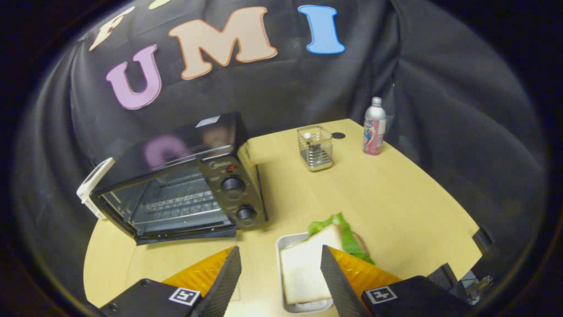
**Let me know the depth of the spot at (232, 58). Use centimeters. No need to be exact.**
about 54 centimeters

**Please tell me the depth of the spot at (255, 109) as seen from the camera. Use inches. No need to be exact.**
about 27 inches

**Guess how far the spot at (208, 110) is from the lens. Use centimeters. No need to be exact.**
about 65 centimeters

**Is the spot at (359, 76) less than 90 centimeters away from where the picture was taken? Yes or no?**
yes

